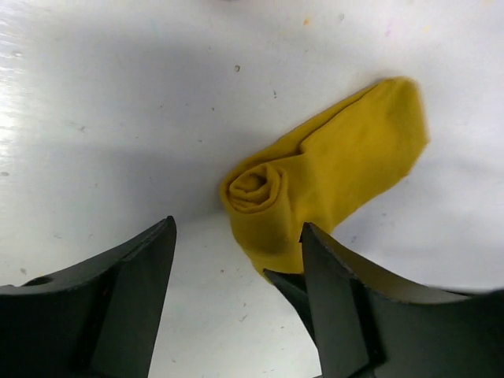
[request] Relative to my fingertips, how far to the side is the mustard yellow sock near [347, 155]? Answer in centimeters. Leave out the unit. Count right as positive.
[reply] +6.9
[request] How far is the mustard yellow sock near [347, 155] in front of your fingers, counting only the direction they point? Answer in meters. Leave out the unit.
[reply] 0.066
